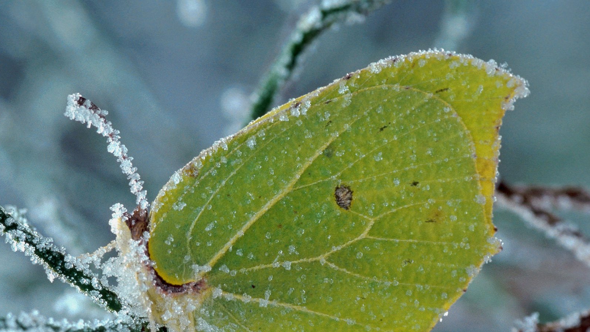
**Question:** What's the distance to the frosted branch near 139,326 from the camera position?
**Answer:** I'd estimate 5.4 cm.

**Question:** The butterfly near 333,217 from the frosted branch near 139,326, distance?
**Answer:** roughly 1.7 cm

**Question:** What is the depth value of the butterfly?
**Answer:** Maybe 5.5 cm.

